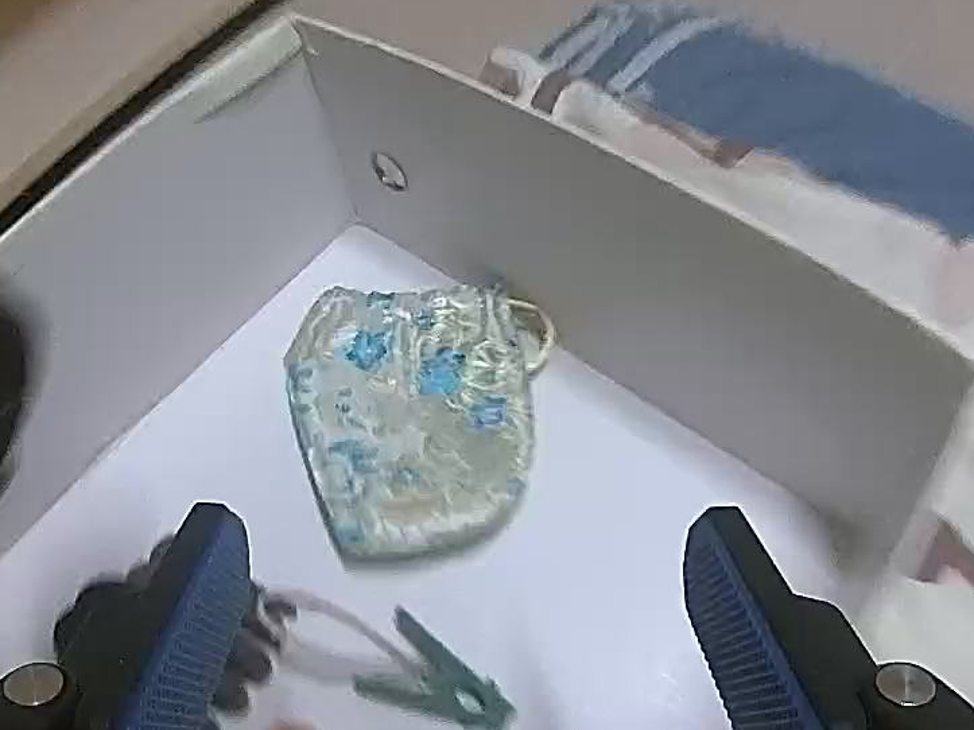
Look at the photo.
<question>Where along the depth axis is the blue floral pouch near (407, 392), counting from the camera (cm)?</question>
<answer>The distance from the camera to the blue floral pouch near (407, 392) is 31.5 cm.</answer>
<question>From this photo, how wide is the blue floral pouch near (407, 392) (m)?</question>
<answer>A gripper closing on the blue floral pouch near (407, 392) needs an opening of about 0.091 m.</answer>
